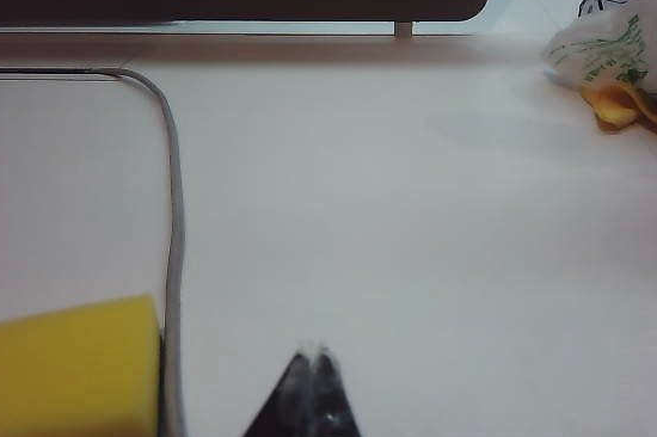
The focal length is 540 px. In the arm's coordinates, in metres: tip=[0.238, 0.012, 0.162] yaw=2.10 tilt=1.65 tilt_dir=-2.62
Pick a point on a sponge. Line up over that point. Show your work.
Sponge: pixel (67, 371)
Spot straight below the gripper: below the picture
Offset right in the picture ≈ -0.127 m
Offset up in the picture ≈ 0.096 m
Picture right, in the arm's axes = (cos(yaw), sin(yaw)) = (cos(2.10), sin(2.10)) = (-0.505, 0.863)
Picture up, in the arm's axes = (-sin(yaw), cos(yaw)) = (-0.863, -0.505)
Move = offset right × picture right + offset up × picture up = -0.127 × (-0.505, 0.863) + 0.096 × (-0.863, -0.505) = (-0.019, -0.158) m
Target = tip + move = (0.238, 0.012) + (-0.019, -0.158) = (0.219, -0.146) m
Distance to move = √((-0.019)² + (-0.158)²) = 0.159 m
Already lined up (within 0.02 m)? 0.159 ≥ 0.02, so no
